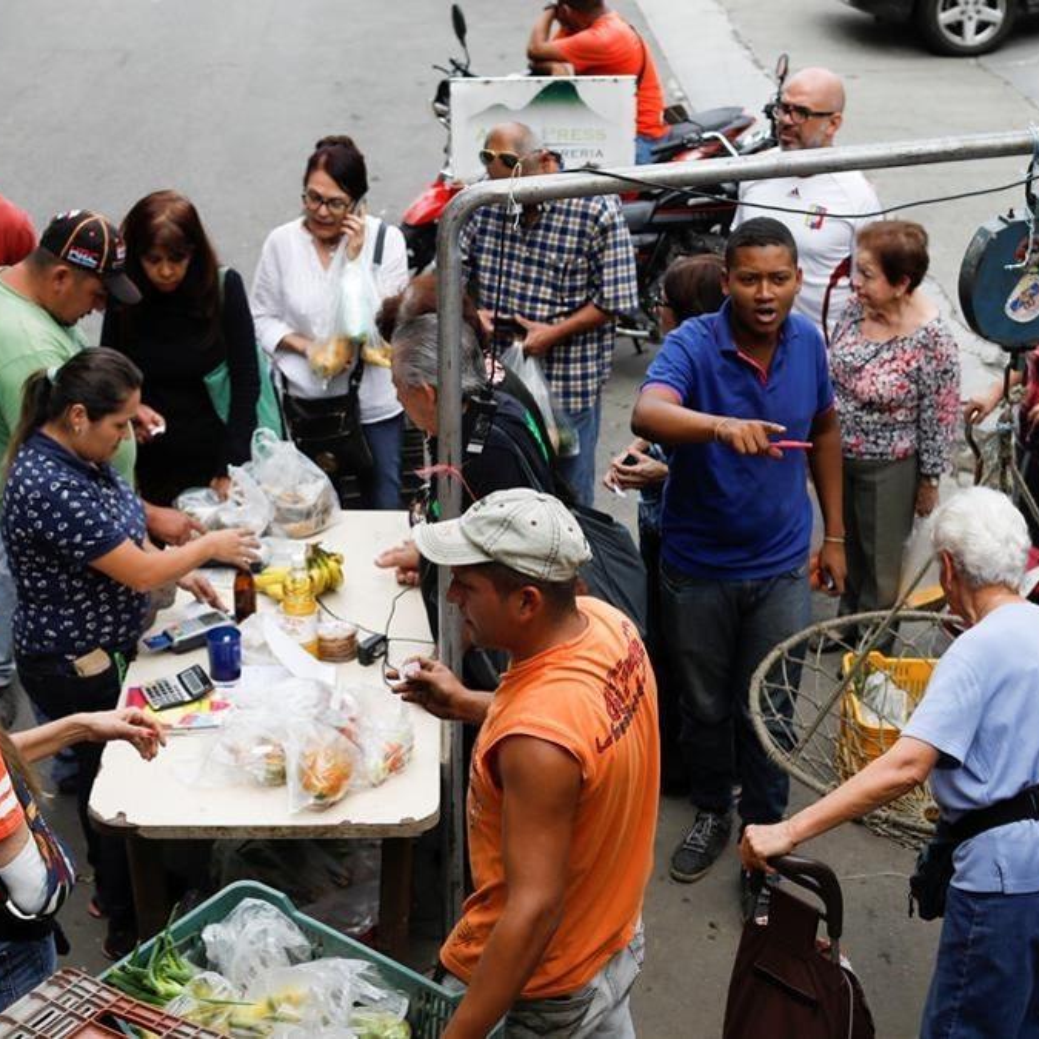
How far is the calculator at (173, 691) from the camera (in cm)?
475.0
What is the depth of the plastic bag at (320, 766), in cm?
431.6
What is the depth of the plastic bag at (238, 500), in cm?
560.9
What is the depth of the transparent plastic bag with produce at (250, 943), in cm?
391.4
